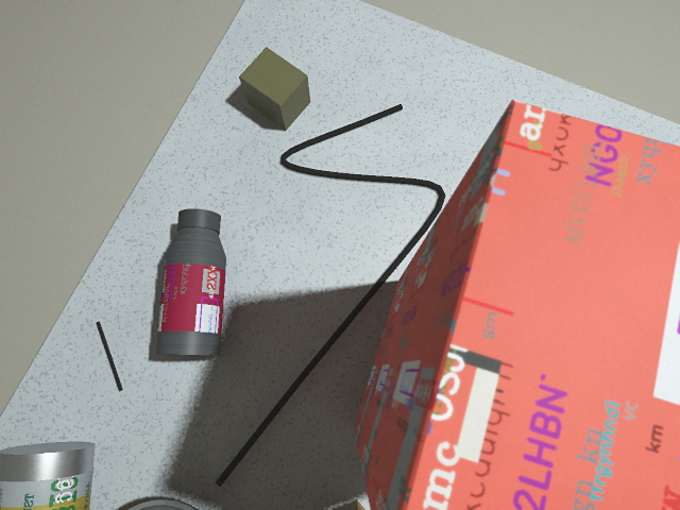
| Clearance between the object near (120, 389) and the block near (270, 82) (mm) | 203 |
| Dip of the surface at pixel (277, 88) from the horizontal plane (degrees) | 0 |
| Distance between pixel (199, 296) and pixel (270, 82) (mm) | 166 |
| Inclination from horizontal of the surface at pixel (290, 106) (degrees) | 90 |
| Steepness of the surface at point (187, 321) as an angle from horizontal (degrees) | 11 |
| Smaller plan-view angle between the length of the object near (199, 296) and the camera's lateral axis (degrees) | 89 |
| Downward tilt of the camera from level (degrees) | 77 |
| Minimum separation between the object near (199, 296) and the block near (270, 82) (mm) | 90 |
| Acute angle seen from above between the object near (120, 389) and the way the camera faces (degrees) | 24 |
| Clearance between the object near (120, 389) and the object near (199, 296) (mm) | 40 |
